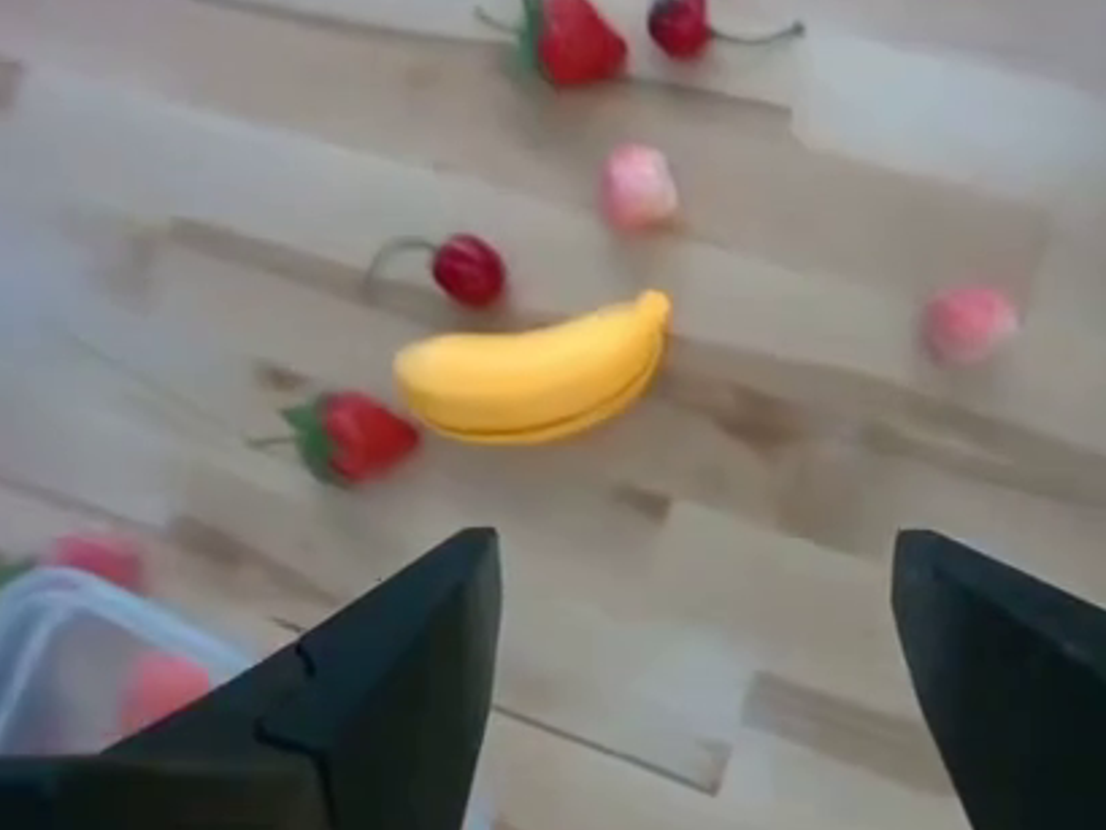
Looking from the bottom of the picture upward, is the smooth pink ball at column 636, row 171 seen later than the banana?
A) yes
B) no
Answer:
A
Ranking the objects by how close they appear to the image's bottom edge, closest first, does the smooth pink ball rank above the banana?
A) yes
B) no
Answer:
B
